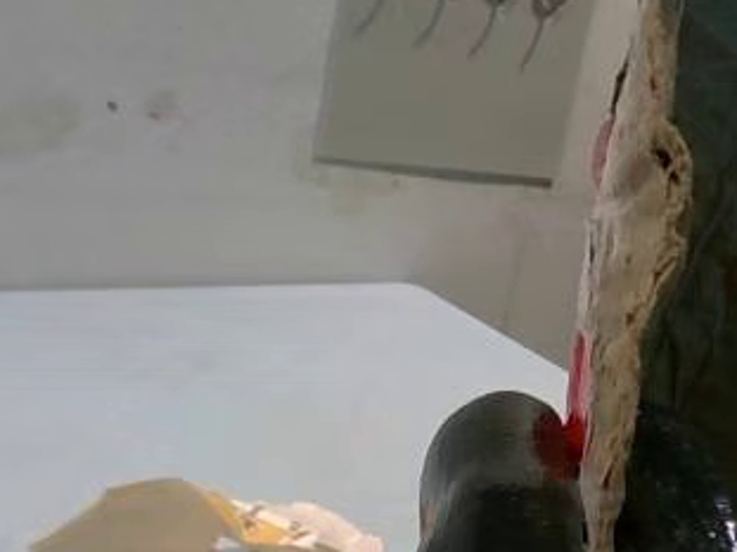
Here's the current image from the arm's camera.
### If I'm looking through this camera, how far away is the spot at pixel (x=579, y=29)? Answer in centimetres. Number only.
102.8

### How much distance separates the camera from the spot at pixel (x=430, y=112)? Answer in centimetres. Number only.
97.1

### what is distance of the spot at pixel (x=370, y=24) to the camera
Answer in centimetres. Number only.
92.6

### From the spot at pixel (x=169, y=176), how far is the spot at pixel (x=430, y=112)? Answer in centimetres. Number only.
26.1

